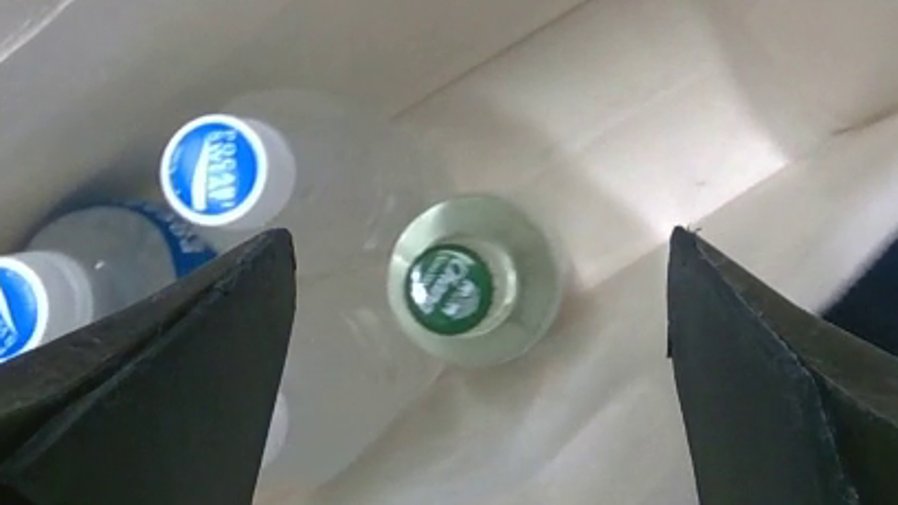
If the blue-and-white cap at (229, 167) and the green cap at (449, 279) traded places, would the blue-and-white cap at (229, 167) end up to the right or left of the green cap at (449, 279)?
right

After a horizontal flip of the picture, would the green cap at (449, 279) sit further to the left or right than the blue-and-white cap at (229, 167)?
left

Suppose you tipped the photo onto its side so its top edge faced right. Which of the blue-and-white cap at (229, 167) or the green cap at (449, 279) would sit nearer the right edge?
the blue-and-white cap

